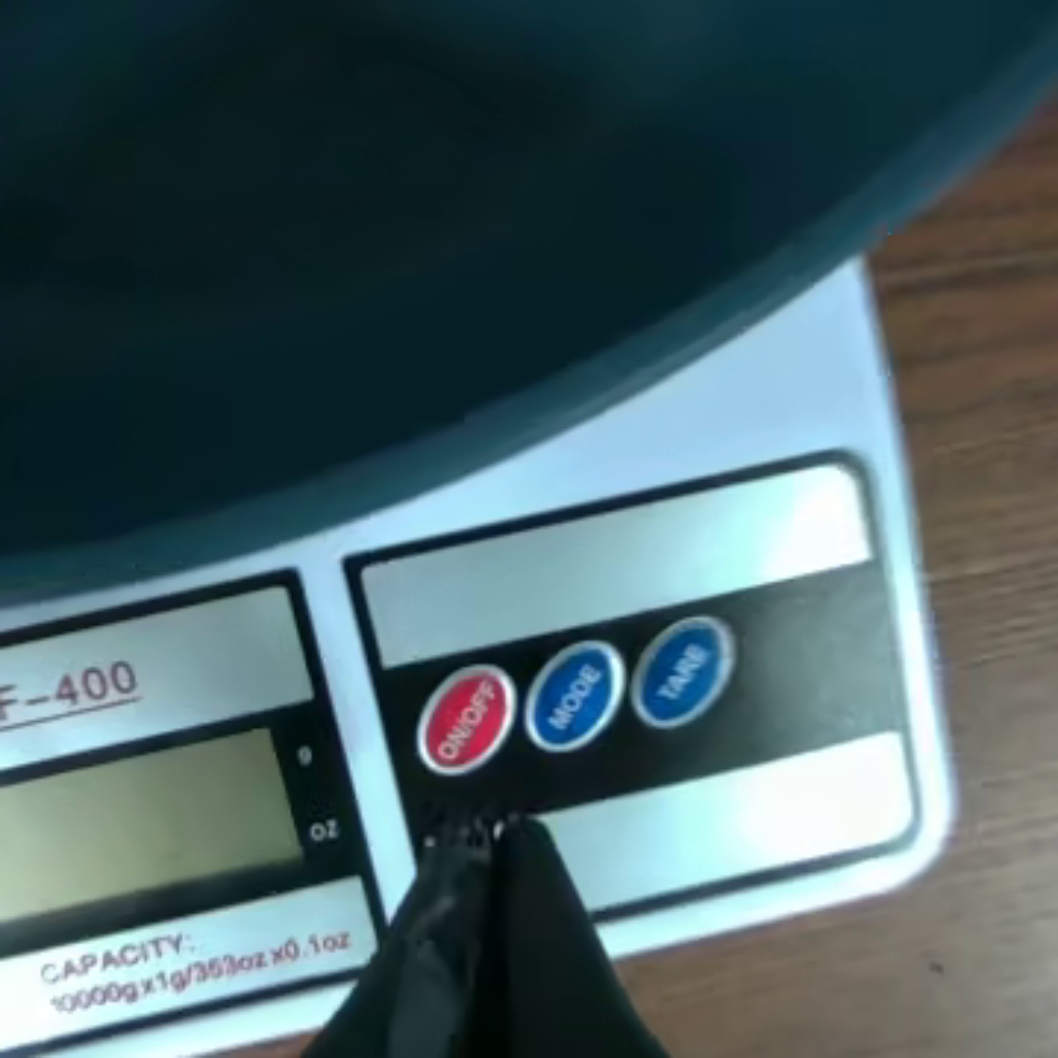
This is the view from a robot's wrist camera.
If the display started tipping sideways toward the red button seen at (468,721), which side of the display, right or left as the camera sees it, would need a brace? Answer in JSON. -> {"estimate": "right"}
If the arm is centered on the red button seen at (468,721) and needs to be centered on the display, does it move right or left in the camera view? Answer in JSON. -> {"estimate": "left"}
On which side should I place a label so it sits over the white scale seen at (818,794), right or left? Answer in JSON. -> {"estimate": "right"}
